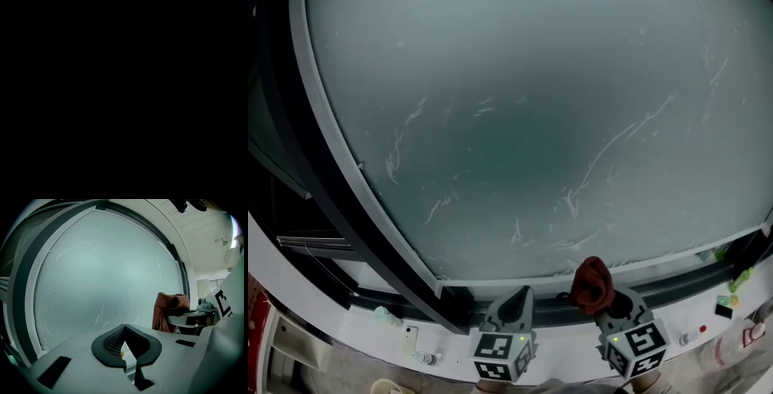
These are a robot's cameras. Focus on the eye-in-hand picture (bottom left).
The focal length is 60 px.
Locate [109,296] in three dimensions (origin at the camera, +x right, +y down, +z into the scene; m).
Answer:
(-0.057, 0.004, 0.249)

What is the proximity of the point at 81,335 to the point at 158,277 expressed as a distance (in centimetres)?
63.5

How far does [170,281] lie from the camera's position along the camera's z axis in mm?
556

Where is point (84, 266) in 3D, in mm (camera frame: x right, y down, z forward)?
(-164, -128, 206)

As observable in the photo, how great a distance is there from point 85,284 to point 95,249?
0.187m

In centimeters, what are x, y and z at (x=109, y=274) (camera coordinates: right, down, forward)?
(-6.3, -10.2, 25.3)

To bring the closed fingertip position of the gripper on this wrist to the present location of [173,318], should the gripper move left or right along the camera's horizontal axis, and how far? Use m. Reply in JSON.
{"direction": "right", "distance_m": 0.124}

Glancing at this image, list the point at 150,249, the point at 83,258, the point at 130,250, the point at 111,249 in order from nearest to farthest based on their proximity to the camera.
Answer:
1. the point at 83,258
2. the point at 111,249
3. the point at 130,250
4. the point at 150,249

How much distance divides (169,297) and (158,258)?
0.591 m

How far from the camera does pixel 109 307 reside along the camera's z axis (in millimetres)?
246

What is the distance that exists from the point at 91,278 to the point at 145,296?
0.310 metres

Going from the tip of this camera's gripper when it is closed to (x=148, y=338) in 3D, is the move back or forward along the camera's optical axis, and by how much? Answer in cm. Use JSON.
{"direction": "back", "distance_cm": 5.2}

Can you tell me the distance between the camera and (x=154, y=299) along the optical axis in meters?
0.384

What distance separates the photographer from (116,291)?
0.865 ft

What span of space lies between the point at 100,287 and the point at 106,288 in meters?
0.025

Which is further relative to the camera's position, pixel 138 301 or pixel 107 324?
pixel 138 301

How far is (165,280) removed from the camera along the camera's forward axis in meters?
0.485

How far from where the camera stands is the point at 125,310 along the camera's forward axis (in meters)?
0.278

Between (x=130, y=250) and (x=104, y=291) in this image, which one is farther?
(x=130, y=250)

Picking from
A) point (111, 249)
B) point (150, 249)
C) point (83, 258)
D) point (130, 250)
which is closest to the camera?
point (83, 258)

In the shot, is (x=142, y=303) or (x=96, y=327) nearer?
(x=96, y=327)

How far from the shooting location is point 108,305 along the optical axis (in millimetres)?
244

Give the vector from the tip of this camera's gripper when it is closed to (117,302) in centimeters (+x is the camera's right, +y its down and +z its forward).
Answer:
(-3.2, -2.5, 15.3)

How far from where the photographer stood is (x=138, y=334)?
71 mm

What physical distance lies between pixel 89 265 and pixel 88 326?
0.263 meters

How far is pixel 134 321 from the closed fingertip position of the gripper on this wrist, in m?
0.211

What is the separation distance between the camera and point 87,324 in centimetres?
20.0
